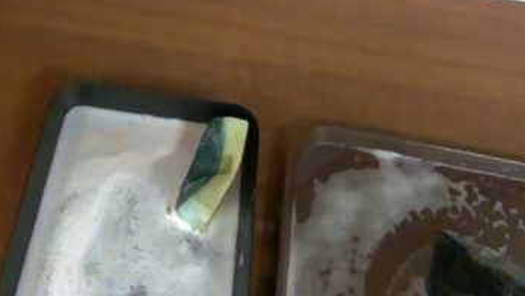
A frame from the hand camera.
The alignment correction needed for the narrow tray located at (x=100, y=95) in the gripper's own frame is 8.5 centimetres to the left and 13.9 centimetres down.
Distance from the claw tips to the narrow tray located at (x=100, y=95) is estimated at 37.8 centimetres.
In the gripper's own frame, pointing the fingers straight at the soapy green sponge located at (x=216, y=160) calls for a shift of 2.2 centimetres to the right and 16.3 centimetres down.
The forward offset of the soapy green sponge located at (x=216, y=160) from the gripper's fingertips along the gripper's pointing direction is 27.1 centimetres.
